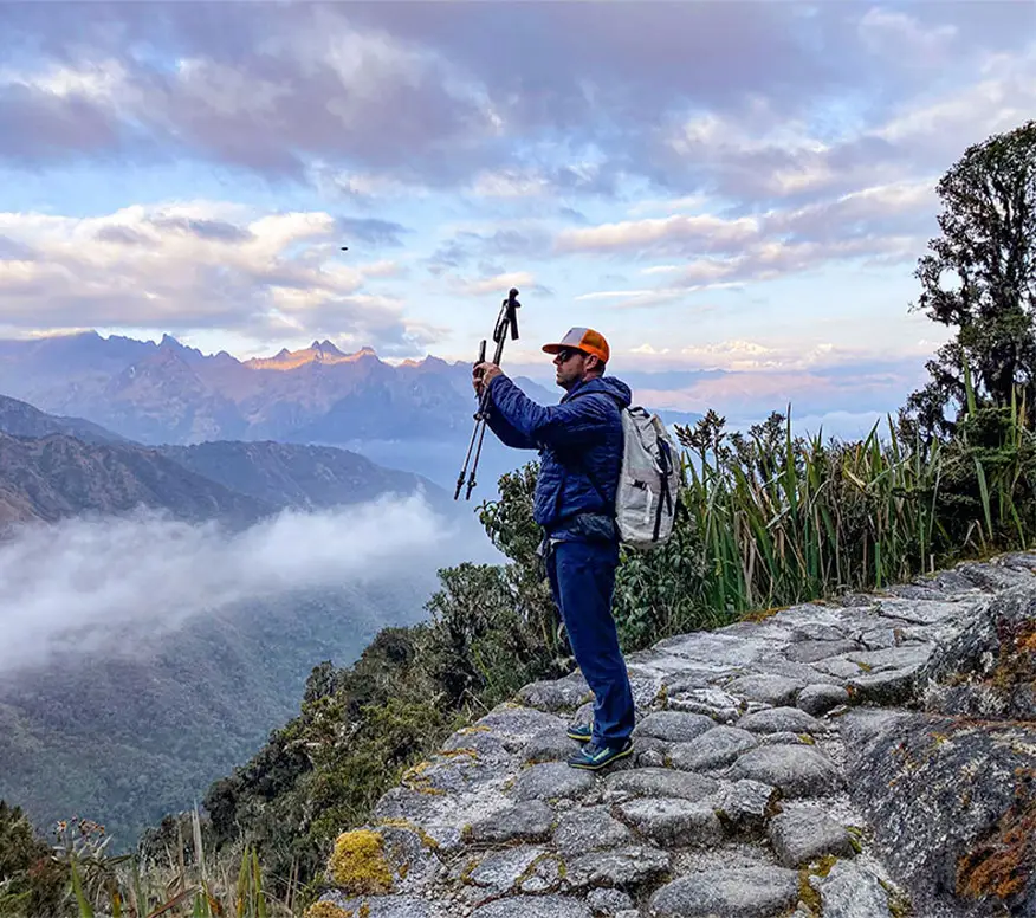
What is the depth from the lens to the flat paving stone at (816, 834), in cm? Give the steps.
Opposite edges: (769, 837), (853, 837)
Physical size parallel to the image plane ~ 26.6 cm
Size in the image = 853 - 769 = 84 px
Focal length ~ 850 px
Depth = focal length * physical size / size in the image = 850 * 26.6 / 84 = 269.2 cm
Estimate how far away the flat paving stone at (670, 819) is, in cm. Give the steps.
Opposite edges: (620, 818), (721, 822)
Physical size parallel to the image plane ~ 35.0 cm
Size in the image = sqrt((721 - 620)**2 + (822 - 818)**2) = 101 px
Depth = focal length * physical size / size in the image = 850 * 35.0 / 101 = 294.6 cm
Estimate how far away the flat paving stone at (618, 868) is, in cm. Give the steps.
Opposite edges: (565, 878), (670, 859)
Physical size parallel to the image plane ~ 34.2 cm
Size in the image = sqrt((670 - 565)**2 + (878 - 859)**2) = 107 px
Depth = focal length * physical size / size in the image = 850 * 34.2 / 107 = 271.7 cm
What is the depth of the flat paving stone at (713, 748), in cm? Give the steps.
Opposite edges: (677, 768), (748, 732)
Physical size parallel to the image plane ~ 33.4 cm
Size in the image = sqrt((748 - 677)**2 + (768 - 732)**2) = 80 px
Depth = focal length * physical size / size in the image = 850 * 33.4 / 80 = 354.9 cm
